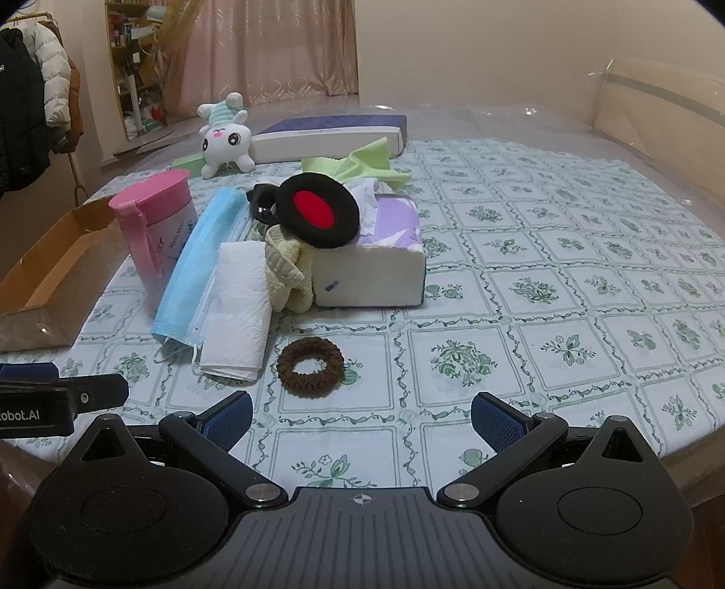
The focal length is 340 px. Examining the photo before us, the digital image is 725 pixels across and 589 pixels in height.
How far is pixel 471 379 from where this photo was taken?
24.7 cm

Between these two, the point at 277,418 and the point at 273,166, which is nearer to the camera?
the point at 277,418

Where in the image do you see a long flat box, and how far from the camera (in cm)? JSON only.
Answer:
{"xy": [331, 136], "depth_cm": 64.8}

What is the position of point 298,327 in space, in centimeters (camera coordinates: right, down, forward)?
(-5.6, 1.4, 29.6)

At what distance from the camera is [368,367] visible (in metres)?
0.261

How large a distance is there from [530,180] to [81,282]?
29.30 inches

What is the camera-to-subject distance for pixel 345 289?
0.297 meters

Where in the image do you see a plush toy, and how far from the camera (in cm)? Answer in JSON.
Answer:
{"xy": [224, 136], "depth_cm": 61.3}

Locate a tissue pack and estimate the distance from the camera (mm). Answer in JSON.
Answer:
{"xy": [376, 263], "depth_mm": 279}

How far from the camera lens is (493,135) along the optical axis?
2.730 feet

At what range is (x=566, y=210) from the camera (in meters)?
0.463

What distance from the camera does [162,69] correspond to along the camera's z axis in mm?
1594

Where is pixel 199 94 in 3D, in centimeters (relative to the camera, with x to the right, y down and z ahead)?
(-115.3, -153.6, 181.5)

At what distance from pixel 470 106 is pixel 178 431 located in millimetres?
1609

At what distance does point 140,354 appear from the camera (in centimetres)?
28.2

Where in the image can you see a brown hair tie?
[311,367]

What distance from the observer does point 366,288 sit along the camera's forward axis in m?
0.295

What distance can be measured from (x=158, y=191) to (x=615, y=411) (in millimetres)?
435

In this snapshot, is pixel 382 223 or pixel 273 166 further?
pixel 273 166

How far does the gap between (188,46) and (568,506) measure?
106.41 inches

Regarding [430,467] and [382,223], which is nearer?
[430,467]
